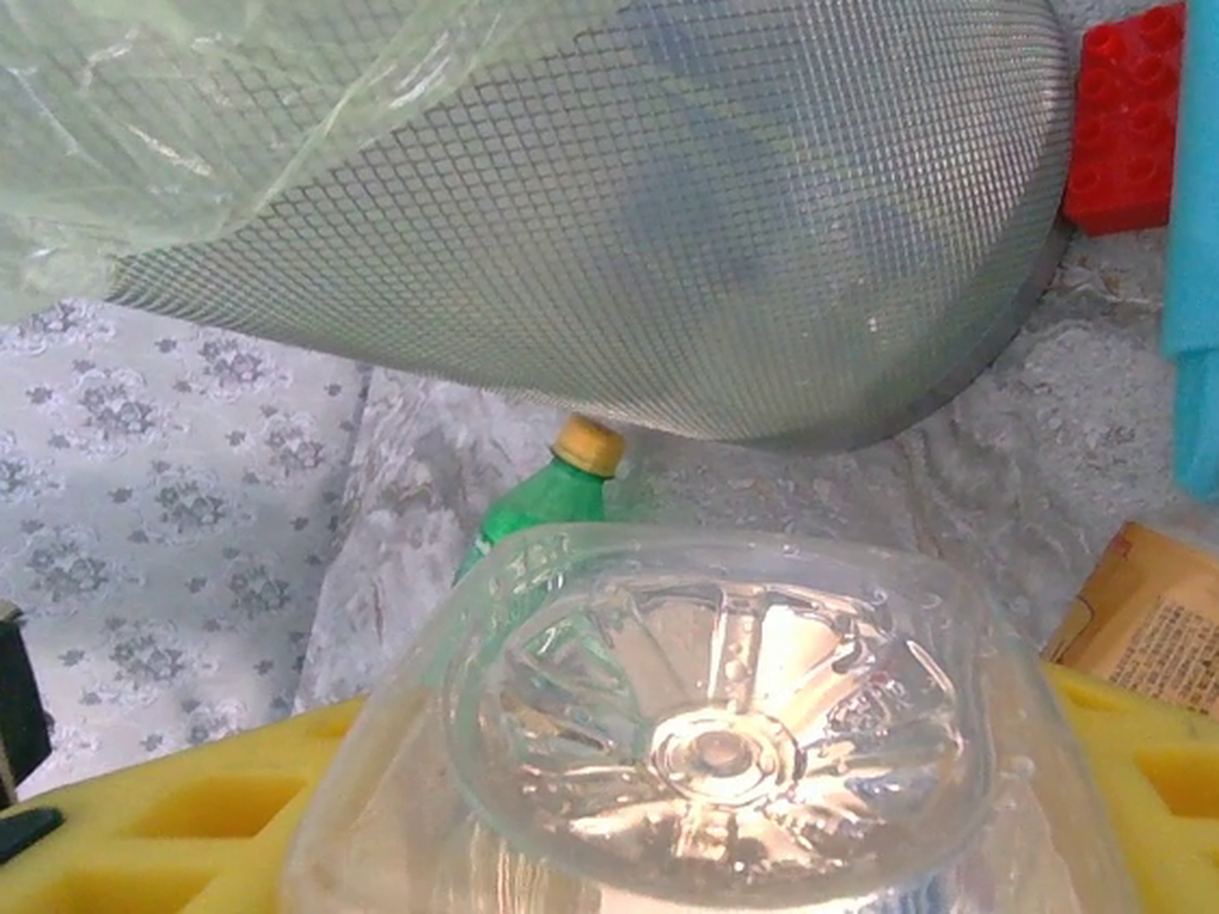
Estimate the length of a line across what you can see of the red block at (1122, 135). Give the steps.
Real size ≈ 6.6 cm
Edges: (1115, 232), (1132, 16)
Size in the image = √((1132 - 1115)² + (232 - 16)²) = 217 px
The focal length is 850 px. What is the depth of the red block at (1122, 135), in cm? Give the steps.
Depth = focal length × real size / size in the image = 850 × 6.6 / 217 = 25.9 cm
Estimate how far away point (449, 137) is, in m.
0.150
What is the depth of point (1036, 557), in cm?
25.7
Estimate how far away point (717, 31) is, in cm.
16.8
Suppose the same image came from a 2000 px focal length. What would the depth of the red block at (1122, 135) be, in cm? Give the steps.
Depth = focal length × real size / size in the image = 2000 × 6.6 / 217 = 60.8 cm
